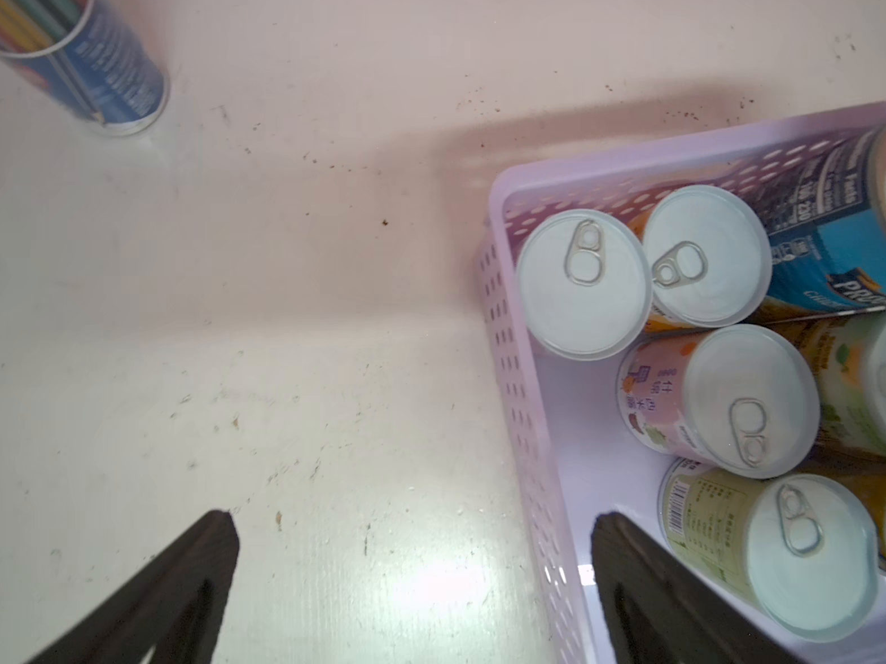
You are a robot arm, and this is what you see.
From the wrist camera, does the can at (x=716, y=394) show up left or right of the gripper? Right.
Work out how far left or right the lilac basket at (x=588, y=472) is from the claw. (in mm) Right 118 millimeters.
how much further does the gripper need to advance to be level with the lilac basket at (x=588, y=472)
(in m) About 0.120 meters.
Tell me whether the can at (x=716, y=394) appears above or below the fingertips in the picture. Above.
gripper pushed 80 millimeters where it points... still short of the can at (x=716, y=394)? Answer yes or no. Yes.
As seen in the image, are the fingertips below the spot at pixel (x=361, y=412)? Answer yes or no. Yes.
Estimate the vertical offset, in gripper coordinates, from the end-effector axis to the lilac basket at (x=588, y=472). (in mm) Down 111 millimeters.
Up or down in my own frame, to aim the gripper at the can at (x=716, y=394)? Down.
